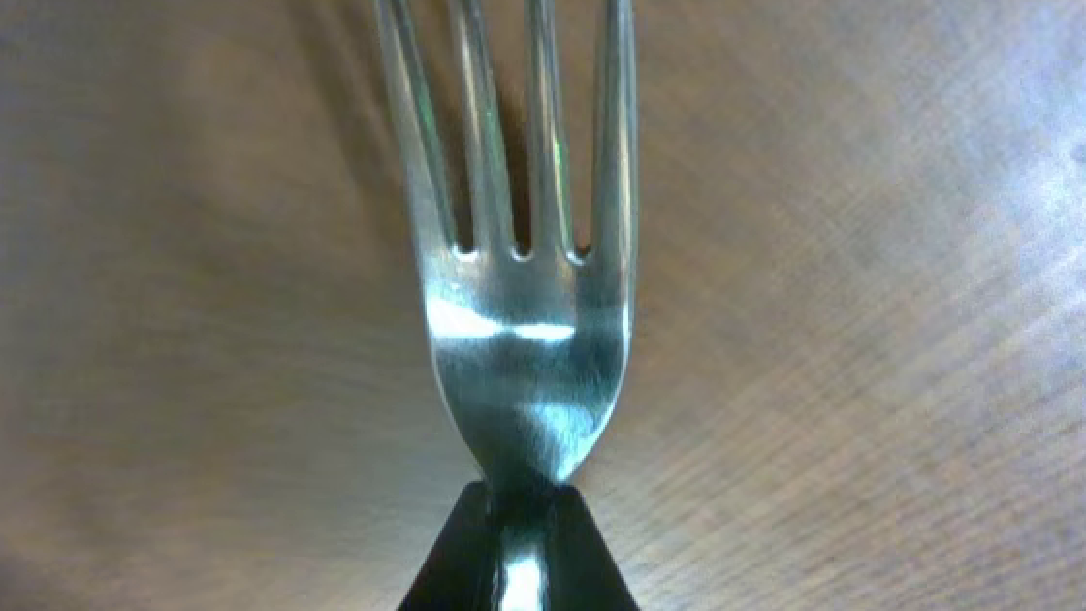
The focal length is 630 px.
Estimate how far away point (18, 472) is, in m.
0.12
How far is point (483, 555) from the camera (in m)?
0.07
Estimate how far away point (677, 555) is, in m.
0.10
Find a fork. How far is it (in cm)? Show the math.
Location: (530, 307)
Opposite edges: (423, 292), (635, 274)
Apparent size = √((635 - 423)² + (292 - 274)²) = 213 px
Physical size ≈ 2.8 cm
Distance = focal length × physical size / apparent size = 630 × 2.8 / 213 = 8.3 cm
